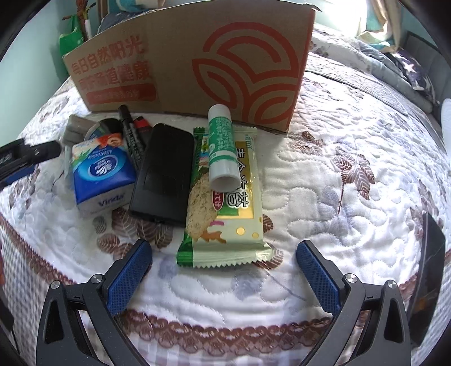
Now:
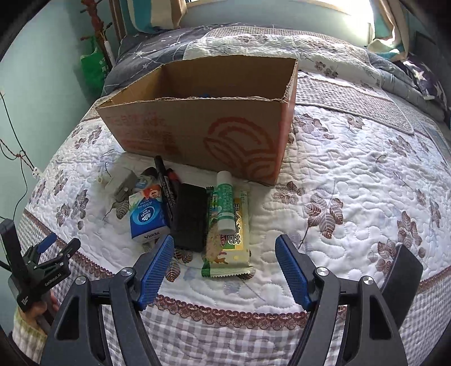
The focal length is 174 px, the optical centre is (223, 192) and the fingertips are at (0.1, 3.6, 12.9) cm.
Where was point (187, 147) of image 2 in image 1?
[168, 82]
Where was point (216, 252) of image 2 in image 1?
[205, 220]
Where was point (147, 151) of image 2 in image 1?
[114, 103]
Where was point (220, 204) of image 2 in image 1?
[212, 141]
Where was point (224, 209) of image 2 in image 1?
[220, 147]
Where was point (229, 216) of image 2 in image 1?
[228, 157]
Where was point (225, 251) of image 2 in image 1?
[222, 220]
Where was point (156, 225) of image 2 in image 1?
[117, 183]
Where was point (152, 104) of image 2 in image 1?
[128, 24]
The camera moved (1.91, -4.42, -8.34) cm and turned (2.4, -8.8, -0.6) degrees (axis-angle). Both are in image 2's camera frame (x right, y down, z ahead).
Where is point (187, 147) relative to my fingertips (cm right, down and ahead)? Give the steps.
In image 1: (168, 82)
Lens distortion: too large to triangulate
Estimated depth ≈ 24.2 cm
Right of the camera ≈ -5.2 cm
Down from the camera ≈ -6.5 cm
From the fingertips = (right, down, depth) - fingertips = (-5.2, -6.5, 24.2) - (0.1, 3.6, 12.9) = (-5.3, -10.1, 11.3) cm
Between the fingers? no
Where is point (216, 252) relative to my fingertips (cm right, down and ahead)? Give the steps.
In image 1: (205, 220)
Lens distortion: small
With the camera's turn undone = (205, 220) rotated by (-2.4, 8.8, 0.6) degrees = (231, 227)
Shift in y = 227 - 252 = -25 px
Pixels from centre = 227 - 192 = 35 px
Depth = (focal length × move down - pixels from centre × move ahead) / shift = (174 × (-4.42) - 35 × (-8.34)) / (-25) = (-769.08 - (-291.9)) / (-25) = -477.18 / (-25) = 19.1 cm
Right of the camera ≈ -0.8 cm
Down from the camera ≈ 6.8 cm
From the fingertips = (right, down, depth) - fingertips = (-0.8, 6.8, 19.1) - (0.1, 3.6, 12.9) = (-0.9, 3.2, 6.2) cm
Between the fingers? no
